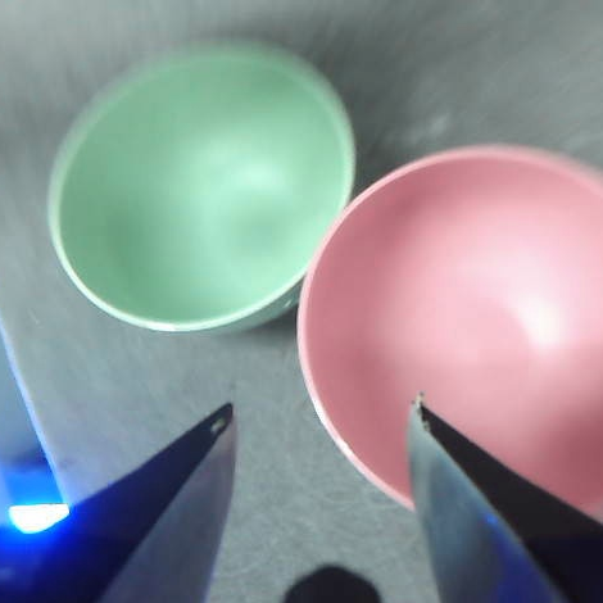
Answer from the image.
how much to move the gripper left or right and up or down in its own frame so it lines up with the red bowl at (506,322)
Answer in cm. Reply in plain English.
You'd move 9 cm to the right and 4 cm down.

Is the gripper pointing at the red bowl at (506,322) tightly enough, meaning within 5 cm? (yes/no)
no

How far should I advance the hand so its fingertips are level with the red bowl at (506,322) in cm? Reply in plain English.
About 15 cm.

